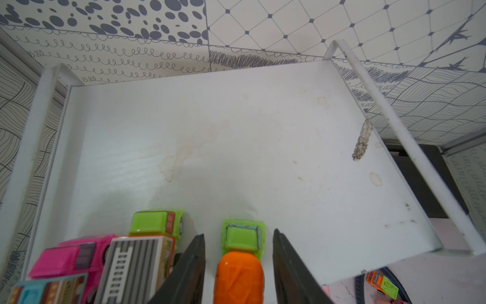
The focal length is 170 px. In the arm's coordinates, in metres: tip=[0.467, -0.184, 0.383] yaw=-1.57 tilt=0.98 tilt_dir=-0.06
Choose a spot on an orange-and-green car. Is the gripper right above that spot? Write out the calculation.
Orange-and-green car: pixel (240, 273)
Spot straight below the gripper: (239, 244)
Error right in the image ≈ 0.000 m
Error up in the image ≈ -0.012 m
Image right, in the arm's axes = (cos(yaw), sin(yaw)) = (cos(-1.57), sin(-1.57)) = (0.001, -1.000)
Image up, in the arm's axes = (-sin(yaw), cos(yaw)) = (1.000, 0.001)
Move = error right * image right + error up * image up = 0.000 * (0.001, -1.000) + (-0.012) * (1.000, 0.001) = (-0.012, 0.000) m
Goal = tip + move = (0.467, -0.184) + (-0.012, 0.000) = (0.455, -0.184) m
Length of the move = sqrt((-0.012)^2 + 0.000^2) = 0.012 m
Lined up (within 0.02 m)? 0.012 < 0.02, so yes
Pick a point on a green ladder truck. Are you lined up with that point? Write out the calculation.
Green ladder truck: pixel (155, 223)
Spot straight below the gripper: (239, 244)
Error right in the image ≈ -0.048 m
Error up in the image ≈ 0.010 m
Image right, in the arm's axes = (cos(yaw), sin(yaw)) = (cos(-1.57), sin(-1.57)) = (0.001, -1.000)
Image up, in the arm's axes = (-sin(yaw), cos(yaw)) = (1.000, 0.001)
Move = error right * image right + error up * image up = -0.048 * (0.001, -1.000) + 0.010 * (1.000, 0.001) = (0.010, 0.048) m
Goal = tip + move = (0.467, -0.184) + (0.010, 0.048) = (0.477, -0.136) m
Length of the move = sqrt(0.010^2 + 0.048^2) = 0.049 m
Lined up (within 0.02 m)? 0.049 >= 0.02, so no
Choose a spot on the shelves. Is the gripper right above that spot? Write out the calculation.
Shelves: pixel (236, 131)
Spot straight below the gripper: (239, 244)
Error right in the image ≈ 0.000 m
Error up in the image ≈ 0.088 m
Image right, in the arm's axes = (cos(yaw), sin(yaw)) = (cos(-1.57), sin(-1.57)) = (0.001, -1.000)
Image up, in the arm's axes = (-sin(yaw), cos(yaw)) = (1.000, 0.001)
Move = error right * image right + error up * image up = 0.000 * (0.001, -1.000) + 0.088 * (1.000, 0.001) = (0.088, 0.000) m
Goal = tip + move = (0.467, -0.184) + (0.088, 0.000) = (0.555, -0.184) m
Length of the move = sqrt(0.088^2 + 0.000^2) = 0.088 m
Lined up (within 0.02 m)? 0.088 >= 0.02, so no
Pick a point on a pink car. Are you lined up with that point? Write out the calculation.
Pink car: pixel (70, 255)
Spot straight below the gripper: (239, 244)
Error right in the image ≈ -0.089 m
Error up in the image ≈ -0.005 m
Image right, in the arm's axes = (cos(yaw), sin(yaw)) = (cos(-1.57), sin(-1.57)) = (0.001, -1.000)
Image up, in the arm's axes = (-sin(yaw), cos(yaw)) = (1.000, 0.001)
Move = error right * image right + error up * image up = -0.089 * (0.001, -1.000) + (-0.005) * (1.000, 0.001) = (-0.005, 0.089) m
Goal = tip + move = (0.467, -0.184) + (-0.005, 0.089) = (0.462, -0.095) m
Length of the move = sqrt((-0.005)^2 + 0.089^2) = 0.089 m
Lined up (within 0.02 m)? 0.089 >= 0.02, so no
